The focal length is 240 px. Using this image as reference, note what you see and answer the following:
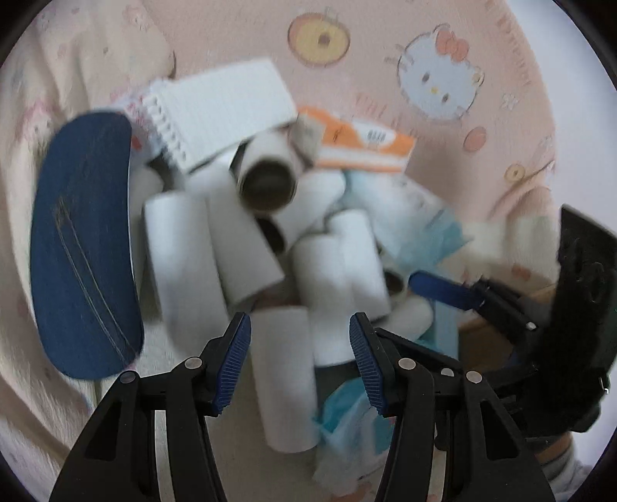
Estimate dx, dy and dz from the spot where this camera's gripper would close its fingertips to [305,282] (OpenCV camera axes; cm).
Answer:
(0.1, -1.6, 4.4)

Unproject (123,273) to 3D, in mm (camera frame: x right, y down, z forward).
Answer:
(-81, 7, 83)

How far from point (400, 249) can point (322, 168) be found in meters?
0.105

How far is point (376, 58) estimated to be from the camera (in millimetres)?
189

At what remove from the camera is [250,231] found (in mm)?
153

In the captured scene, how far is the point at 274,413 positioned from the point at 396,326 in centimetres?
12.8

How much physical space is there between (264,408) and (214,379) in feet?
0.259

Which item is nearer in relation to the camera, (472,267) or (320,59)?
(320,59)

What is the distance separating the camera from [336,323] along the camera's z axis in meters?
0.163

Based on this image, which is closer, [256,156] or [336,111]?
[256,156]

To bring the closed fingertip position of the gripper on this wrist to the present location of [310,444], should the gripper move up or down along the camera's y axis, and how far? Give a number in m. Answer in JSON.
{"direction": "down", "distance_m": 0.083}

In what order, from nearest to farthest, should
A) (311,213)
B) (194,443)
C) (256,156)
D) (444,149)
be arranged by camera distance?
1. (194,443)
2. (256,156)
3. (311,213)
4. (444,149)

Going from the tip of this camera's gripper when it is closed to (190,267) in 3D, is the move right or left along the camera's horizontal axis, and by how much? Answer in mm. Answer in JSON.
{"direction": "left", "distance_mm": 61}

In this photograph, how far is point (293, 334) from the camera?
14.0 centimetres

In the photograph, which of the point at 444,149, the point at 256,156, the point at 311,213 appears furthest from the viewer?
the point at 444,149

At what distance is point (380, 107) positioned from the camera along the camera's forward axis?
0.806 feet

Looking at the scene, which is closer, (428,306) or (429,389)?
(429,389)

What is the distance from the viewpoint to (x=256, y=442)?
13.4 centimetres

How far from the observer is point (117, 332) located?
0.239 ft

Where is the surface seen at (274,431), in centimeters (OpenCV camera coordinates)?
(-1.9, 11.0, 11.9)

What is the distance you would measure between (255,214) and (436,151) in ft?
1.119

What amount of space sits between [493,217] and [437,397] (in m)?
0.610

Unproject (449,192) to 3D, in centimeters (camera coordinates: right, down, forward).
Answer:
(29.4, -13.3, 40.6)

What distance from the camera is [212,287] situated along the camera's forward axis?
12.8 centimetres

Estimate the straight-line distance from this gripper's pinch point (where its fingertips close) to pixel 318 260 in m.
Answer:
0.057

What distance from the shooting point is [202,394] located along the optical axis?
64 millimetres

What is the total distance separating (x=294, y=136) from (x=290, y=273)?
0.134m
